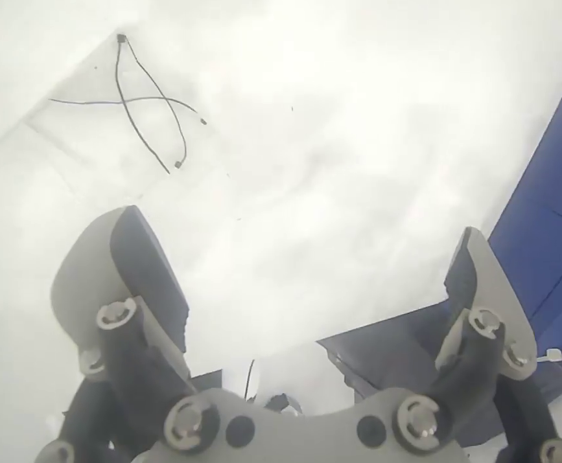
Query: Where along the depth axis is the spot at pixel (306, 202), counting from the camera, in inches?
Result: Maybe 12.5 in.
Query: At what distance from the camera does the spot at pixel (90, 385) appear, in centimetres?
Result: Roughly 8.1 cm.
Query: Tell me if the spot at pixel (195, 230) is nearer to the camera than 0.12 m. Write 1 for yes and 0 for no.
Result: 0
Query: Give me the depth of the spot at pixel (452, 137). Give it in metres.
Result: 0.341 m from the camera.
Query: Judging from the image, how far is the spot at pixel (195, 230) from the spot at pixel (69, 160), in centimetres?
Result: Around 10.9 cm.
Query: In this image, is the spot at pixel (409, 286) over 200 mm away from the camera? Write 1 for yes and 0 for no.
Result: 1
